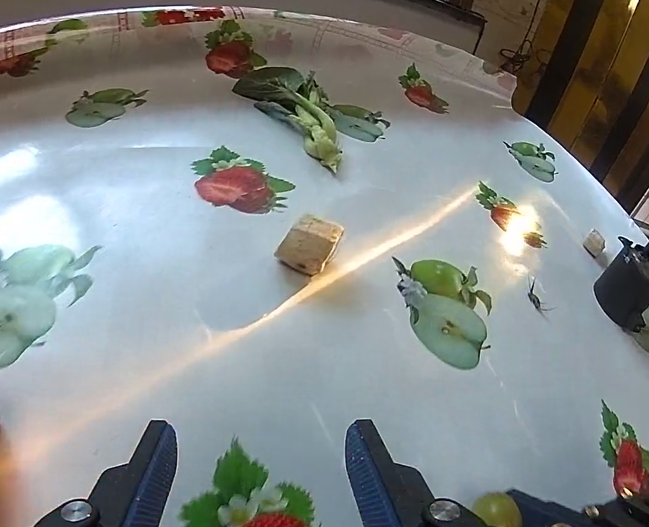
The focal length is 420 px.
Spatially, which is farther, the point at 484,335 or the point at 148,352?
the point at 484,335

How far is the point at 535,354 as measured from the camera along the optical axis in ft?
0.886

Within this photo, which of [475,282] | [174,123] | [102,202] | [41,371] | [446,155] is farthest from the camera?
[446,155]

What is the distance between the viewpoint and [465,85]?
0.603m

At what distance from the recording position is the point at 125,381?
180 mm

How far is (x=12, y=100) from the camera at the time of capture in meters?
0.352

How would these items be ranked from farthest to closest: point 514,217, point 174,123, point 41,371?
1. point 514,217
2. point 174,123
3. point 41,371

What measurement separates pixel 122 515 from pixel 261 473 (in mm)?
112

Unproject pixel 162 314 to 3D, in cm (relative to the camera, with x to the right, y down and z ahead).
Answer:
(-8.7, 2.7, 21.3)

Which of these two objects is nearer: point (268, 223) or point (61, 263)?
point (61, 263)

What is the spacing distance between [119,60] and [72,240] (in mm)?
304

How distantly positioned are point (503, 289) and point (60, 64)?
0.520 m

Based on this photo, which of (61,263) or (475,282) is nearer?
(61,263)

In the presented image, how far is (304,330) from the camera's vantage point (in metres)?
0.231

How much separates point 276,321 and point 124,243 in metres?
0.110

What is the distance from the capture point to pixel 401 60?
1.802 ft

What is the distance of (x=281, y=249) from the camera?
246 mm

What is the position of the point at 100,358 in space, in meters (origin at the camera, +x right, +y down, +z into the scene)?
(-0.112, 0.046, 0.184)

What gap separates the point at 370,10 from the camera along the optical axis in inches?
43.73

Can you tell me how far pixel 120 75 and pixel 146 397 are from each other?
40.3 cm

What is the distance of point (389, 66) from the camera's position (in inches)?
21.70

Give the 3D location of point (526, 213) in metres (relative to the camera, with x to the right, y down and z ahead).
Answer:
(0.219, -0.059, 0.415)

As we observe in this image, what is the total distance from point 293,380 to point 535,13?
5.074 ft
